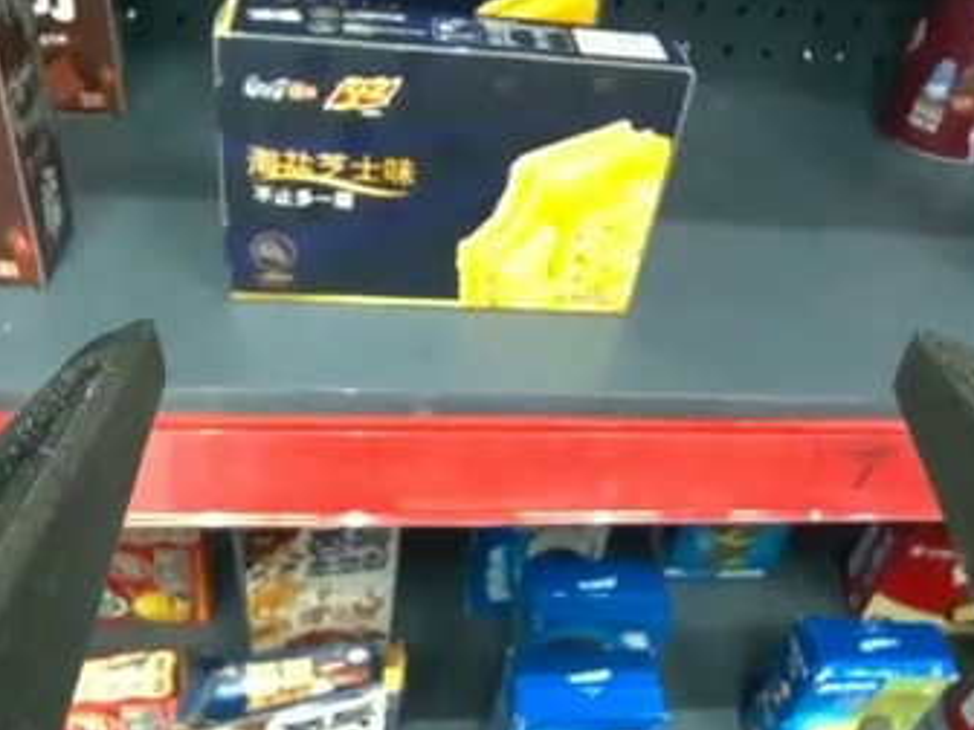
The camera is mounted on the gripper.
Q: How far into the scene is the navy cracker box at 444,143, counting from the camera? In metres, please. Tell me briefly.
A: That's 0.335 meters.
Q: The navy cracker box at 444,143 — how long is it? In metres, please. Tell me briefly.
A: I make the navy cracker box at 444,143 about 0.160 meters.
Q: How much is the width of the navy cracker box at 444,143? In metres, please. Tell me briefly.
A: Maybe 0.106 meters.
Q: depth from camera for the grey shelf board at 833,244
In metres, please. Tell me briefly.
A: Around 0.463 meters.
